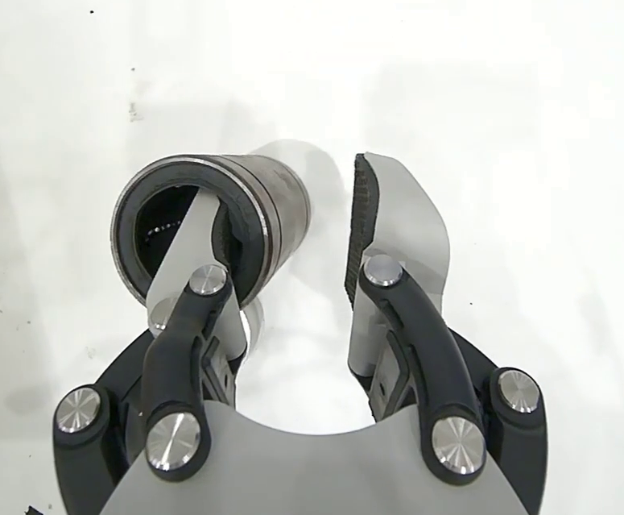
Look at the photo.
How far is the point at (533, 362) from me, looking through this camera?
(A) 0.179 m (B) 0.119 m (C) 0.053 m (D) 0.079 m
A

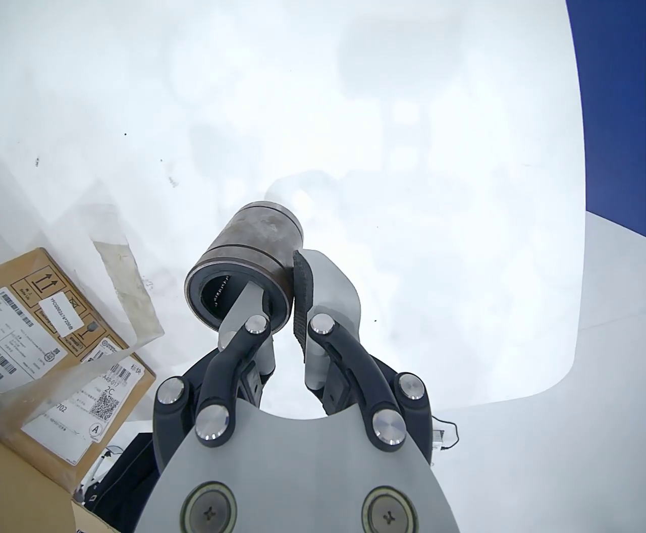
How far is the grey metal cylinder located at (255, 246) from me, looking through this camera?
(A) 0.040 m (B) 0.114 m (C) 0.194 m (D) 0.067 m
B

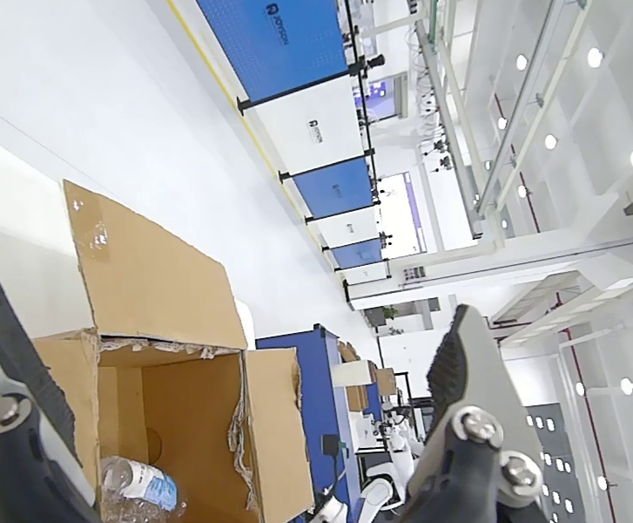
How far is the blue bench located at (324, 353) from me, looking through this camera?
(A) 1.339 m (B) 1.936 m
A

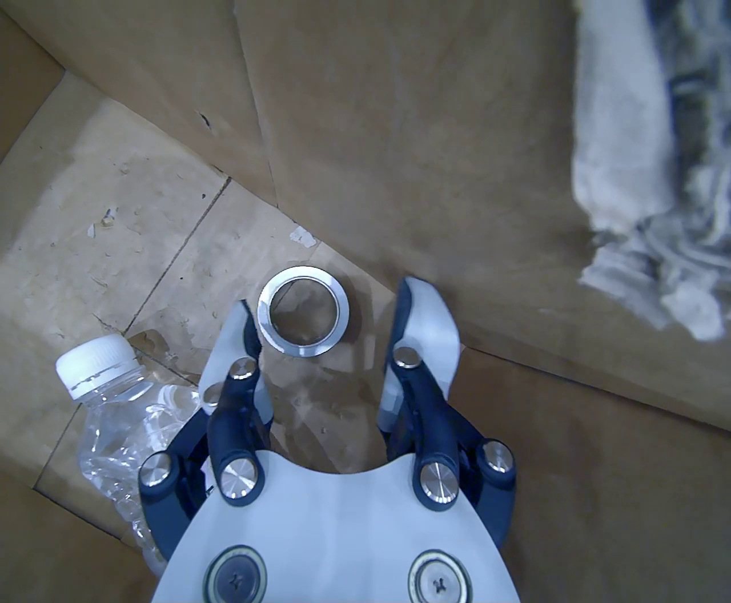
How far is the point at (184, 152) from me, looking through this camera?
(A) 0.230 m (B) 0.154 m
B

